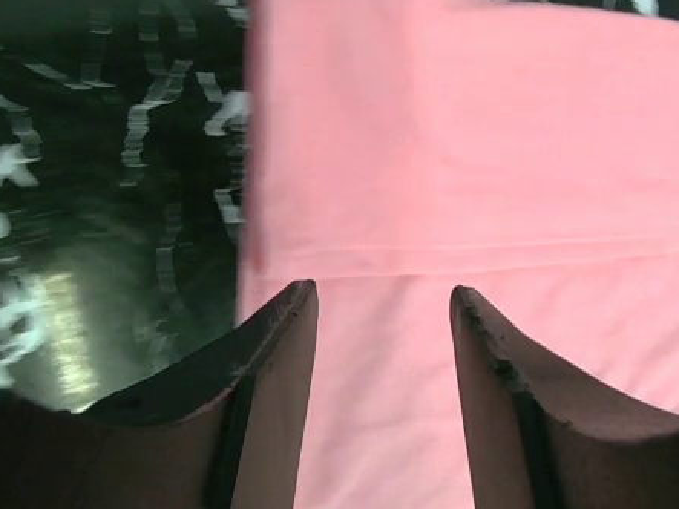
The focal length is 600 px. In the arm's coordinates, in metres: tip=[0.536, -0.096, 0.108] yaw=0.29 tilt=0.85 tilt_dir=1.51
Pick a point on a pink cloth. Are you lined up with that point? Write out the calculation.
Pink cloth: at (656, 189)
Going straight down, the gripper lands at: (299, 252)
Offset right in the image ~ 0.178 m
Offset up in the image ~ 0.025 m
Image right, in the arm's axes = (cos(yaw), sin(yaw)) = (cos(0.29), sin(0.29)) = (0.958, 0.286)
Image up, in the arm's axes = (-sin(yaw), cos(yaw)) = (-0.286, 0.958)
Move = offset right * image right + offset up * image up = 0.178 * (0.958, 0.286) + 0.025 * (-0.286, 0.958) = (0.163, 0.075) m
New position = tip + move = (0.536, -0.096) + (0.163, 0.075) = (0.699, -0.021) m
Distance to move = sqrt(0.163**2 + 0.075**2) = 0.179 m
Lined up (within 0.02 m)? 0.179 >= 0.02, so no
